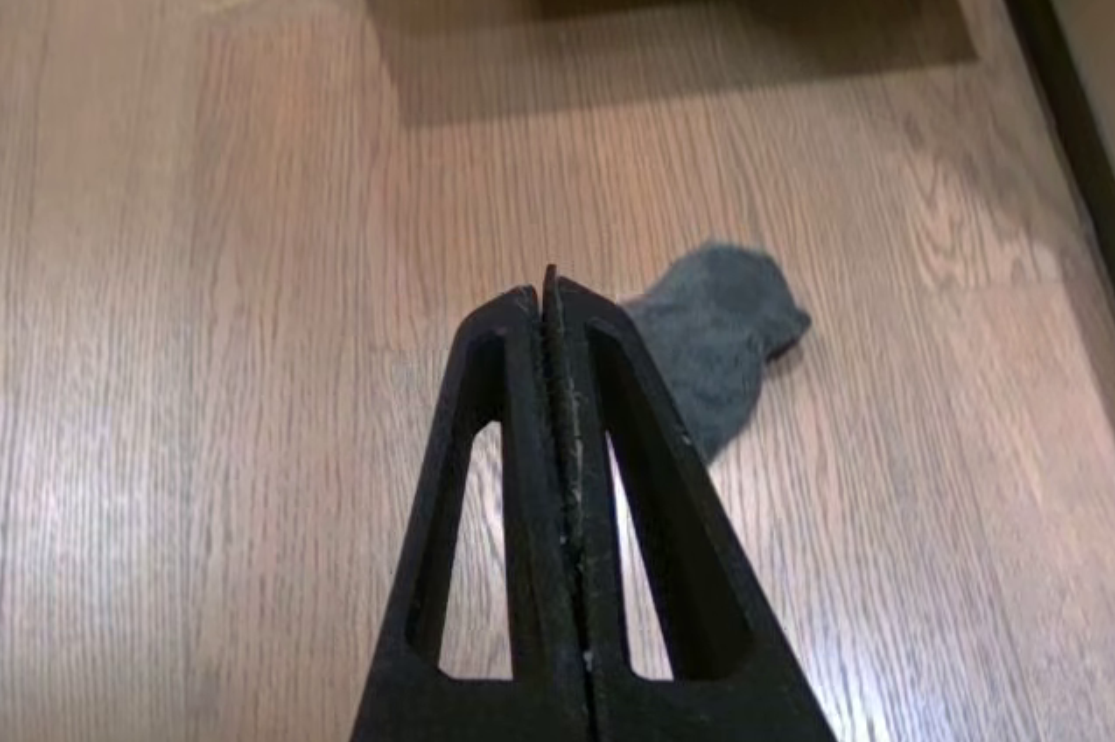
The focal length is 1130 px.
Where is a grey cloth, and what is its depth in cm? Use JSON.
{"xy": [723, 317], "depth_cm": 71.2}
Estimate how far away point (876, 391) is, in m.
0.747
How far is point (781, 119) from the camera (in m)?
0.839
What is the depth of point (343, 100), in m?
0.877
